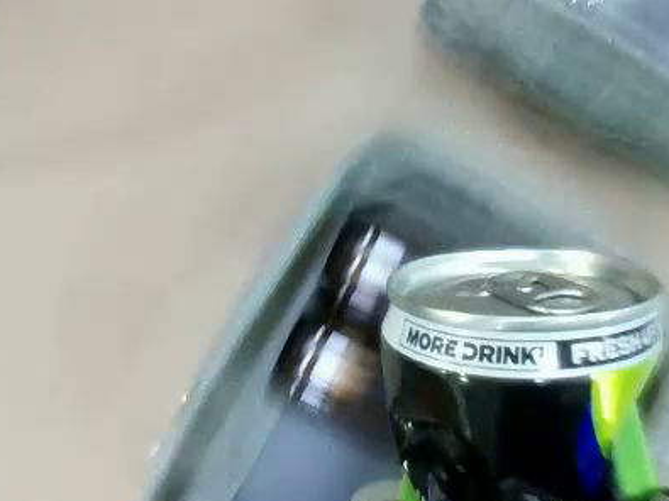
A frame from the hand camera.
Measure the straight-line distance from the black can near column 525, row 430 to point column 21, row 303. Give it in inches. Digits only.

15

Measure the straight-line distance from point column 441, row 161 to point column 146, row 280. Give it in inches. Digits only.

8

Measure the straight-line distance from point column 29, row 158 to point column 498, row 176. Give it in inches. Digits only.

13

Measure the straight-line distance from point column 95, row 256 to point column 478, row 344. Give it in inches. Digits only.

14

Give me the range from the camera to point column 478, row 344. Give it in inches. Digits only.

4

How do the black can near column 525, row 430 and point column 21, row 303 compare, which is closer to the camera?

black can near column 525, row 430

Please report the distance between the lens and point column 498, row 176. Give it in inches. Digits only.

14

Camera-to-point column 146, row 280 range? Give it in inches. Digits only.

15

